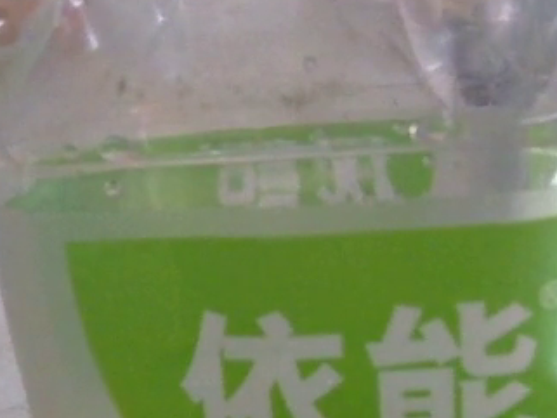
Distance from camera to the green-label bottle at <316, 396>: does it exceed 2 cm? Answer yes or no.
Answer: yes
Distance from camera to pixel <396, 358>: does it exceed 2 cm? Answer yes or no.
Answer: yes
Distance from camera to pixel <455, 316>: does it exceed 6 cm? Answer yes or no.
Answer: no
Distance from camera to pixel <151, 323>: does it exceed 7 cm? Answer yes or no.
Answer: no
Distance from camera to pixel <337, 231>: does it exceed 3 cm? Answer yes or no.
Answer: yes
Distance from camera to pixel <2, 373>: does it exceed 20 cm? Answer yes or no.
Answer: yes
